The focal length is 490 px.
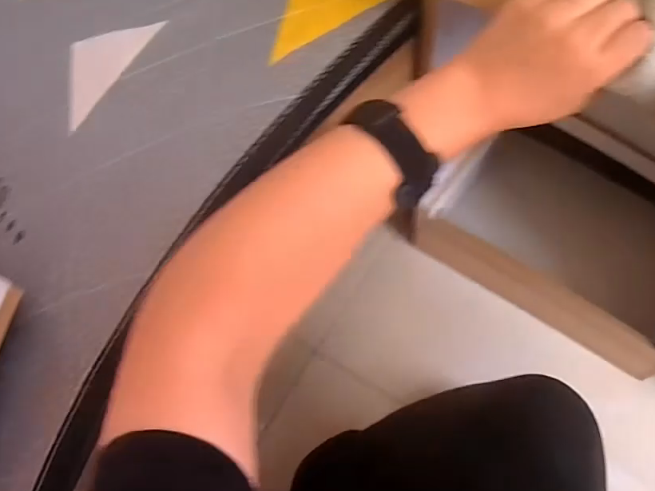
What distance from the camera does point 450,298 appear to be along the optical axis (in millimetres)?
659

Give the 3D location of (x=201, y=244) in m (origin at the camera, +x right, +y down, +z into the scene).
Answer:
(-0.062, -0.002, 0.236)

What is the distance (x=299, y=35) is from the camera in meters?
0.373

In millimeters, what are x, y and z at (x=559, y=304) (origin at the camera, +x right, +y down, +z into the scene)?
(305, 73, 594)

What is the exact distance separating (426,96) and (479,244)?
16.26 inches

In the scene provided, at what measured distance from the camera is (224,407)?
0.198 m

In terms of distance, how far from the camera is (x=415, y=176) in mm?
258

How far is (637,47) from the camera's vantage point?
21.9cm

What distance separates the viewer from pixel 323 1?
38.8cm

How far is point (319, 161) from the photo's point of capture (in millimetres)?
252

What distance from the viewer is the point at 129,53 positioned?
41.9cm

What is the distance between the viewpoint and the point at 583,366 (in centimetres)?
60.7

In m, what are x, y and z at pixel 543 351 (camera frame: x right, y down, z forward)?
(0.293, 0.143, 0.615)
